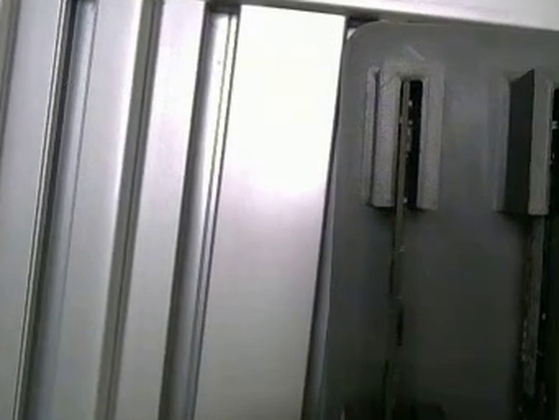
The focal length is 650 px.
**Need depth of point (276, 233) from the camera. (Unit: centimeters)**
18.2 cm

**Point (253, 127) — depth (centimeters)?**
18.2 cm

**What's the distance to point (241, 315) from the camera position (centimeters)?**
18.3 cm

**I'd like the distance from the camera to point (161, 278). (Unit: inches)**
7.3 in

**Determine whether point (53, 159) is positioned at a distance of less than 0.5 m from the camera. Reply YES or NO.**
YES

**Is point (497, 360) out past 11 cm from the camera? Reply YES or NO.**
YES

